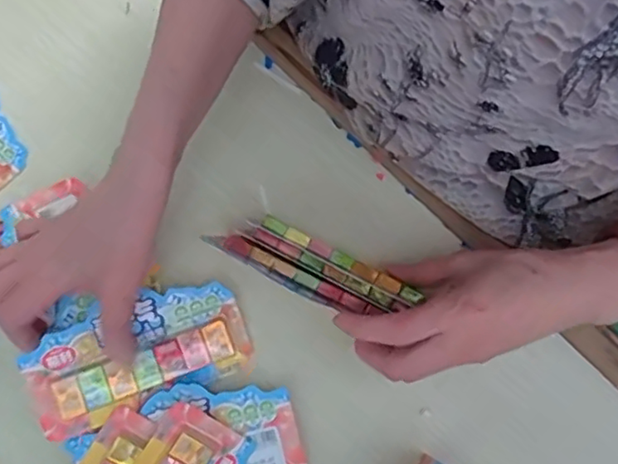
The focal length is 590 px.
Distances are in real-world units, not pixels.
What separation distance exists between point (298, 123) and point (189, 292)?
0.510ft

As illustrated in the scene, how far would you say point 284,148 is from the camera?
1.506ft

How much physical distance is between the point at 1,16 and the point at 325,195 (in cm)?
30.1

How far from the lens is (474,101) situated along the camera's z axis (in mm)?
295

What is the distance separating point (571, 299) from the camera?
1.142ft

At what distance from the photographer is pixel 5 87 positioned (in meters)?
0.470

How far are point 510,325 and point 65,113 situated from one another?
0.363 meters

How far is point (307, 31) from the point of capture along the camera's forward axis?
1.432ft

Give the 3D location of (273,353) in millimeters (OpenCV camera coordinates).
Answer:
(-25, 87, 414)

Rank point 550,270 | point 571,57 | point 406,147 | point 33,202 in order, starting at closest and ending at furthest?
point 571,57 < point 550,270 < point 406,147 < point 33,202

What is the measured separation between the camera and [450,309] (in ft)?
1.075

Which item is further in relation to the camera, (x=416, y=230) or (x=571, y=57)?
(x=416, y=230)

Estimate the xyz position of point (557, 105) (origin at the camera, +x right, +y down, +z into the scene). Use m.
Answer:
(0.107, -0.053, 0.263)

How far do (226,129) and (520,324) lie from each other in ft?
0.833

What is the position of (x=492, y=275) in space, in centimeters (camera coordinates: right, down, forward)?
(10.5, 2.6, 34.1)

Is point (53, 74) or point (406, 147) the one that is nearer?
point (406, 147)

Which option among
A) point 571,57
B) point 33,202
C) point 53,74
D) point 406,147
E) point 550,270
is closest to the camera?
point 571,57

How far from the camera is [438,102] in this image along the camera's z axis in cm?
31.8

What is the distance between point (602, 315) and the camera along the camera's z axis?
0.348 metres

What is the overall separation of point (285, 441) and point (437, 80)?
0.245 m

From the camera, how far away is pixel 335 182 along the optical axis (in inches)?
17.62

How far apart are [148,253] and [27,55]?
9.14 inches

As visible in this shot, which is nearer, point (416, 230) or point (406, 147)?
point (406, 147)
